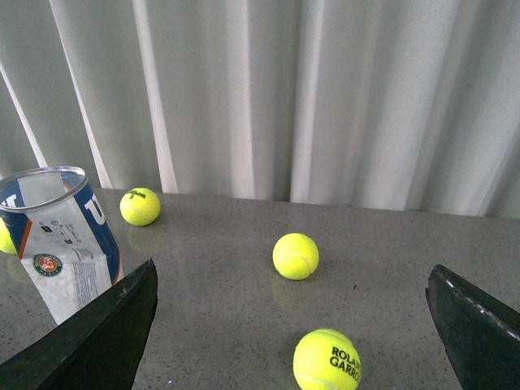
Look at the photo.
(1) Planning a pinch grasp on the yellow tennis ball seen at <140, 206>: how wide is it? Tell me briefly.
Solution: Maybe 3 in.
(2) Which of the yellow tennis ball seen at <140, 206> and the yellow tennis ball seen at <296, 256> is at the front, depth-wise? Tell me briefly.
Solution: Should be the yellow tennis ball seen at <296, 256>.
